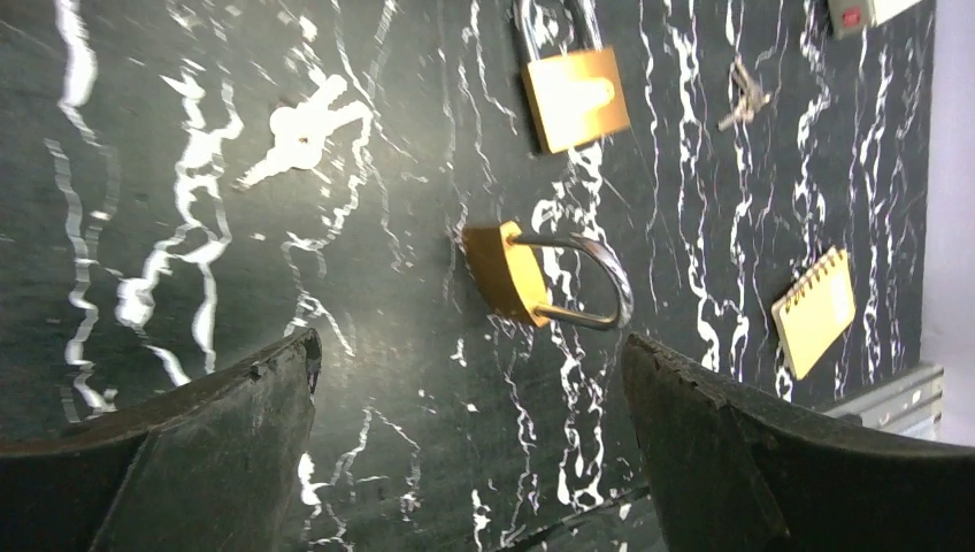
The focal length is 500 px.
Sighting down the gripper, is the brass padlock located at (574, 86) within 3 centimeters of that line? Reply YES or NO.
NO
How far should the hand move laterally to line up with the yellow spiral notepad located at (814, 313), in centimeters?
30.7 centimeters right
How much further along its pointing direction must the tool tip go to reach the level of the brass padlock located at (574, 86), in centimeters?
19.3 centimeters
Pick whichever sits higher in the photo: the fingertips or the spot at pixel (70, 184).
the spot at pixel (70, 184)
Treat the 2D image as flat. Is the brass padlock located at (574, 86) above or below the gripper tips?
above
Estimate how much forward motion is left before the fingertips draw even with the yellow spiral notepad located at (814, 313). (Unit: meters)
0.181 meters
